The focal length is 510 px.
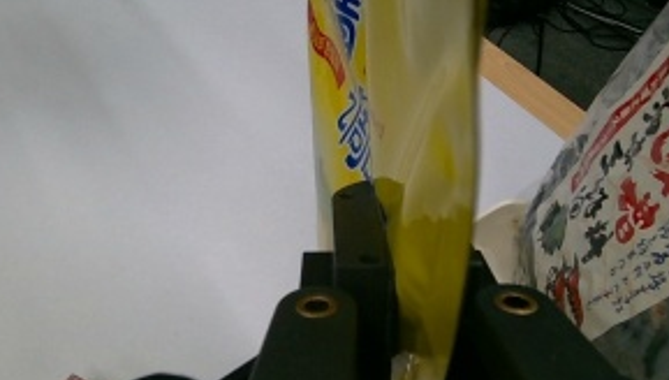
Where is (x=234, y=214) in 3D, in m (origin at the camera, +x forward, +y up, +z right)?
(0.385, -0.018, -0.075)

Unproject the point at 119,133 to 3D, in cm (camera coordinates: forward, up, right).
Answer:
(42.8, 4.8, -18.2)

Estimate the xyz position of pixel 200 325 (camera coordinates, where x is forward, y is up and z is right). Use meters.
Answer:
(0.329, -0.088, -0.087)

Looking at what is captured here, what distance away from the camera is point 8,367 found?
306 millimetres

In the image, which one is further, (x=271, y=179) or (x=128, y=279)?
(x=271, y=179)

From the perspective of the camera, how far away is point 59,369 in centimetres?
30.7

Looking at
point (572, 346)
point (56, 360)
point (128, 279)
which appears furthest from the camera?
point (128, 279)

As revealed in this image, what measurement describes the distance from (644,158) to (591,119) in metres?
0.064

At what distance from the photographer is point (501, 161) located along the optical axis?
1.429ft

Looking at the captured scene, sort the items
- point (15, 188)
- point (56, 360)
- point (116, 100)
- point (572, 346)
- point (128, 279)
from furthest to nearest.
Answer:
point (116, 100) → point (15, 188) → point (128, 279) → point (56, 360) → point (572, 346)

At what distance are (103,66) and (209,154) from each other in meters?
0.157

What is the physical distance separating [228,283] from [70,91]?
0.814ft

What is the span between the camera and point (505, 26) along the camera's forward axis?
1693mm

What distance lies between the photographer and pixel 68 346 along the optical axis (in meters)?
0.316

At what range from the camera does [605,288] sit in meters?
0.204

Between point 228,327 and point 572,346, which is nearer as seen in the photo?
point 572,346

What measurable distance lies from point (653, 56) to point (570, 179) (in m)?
0.075

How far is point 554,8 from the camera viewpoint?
1.831 meters

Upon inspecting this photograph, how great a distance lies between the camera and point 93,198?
38.5cm

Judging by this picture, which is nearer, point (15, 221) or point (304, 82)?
point (15, 221)

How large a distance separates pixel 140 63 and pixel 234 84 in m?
0.096

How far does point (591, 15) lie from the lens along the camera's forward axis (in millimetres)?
1841

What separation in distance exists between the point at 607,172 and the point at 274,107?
303 mm
